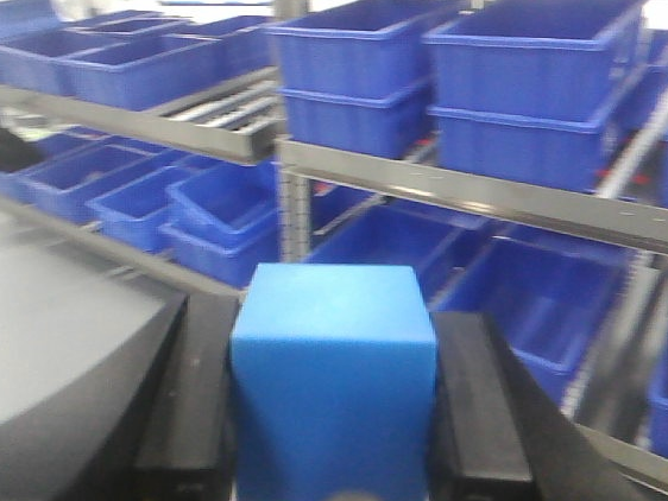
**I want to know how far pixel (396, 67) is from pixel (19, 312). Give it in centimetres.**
163

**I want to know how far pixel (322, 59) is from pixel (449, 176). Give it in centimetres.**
42

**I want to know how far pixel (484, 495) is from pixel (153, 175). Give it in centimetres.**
245

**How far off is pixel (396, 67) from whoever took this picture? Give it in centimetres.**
134

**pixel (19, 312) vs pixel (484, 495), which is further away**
pixel (19, 312)

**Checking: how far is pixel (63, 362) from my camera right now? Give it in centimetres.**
185

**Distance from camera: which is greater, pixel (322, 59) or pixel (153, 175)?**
pixel (153, 175)

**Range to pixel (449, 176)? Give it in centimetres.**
129

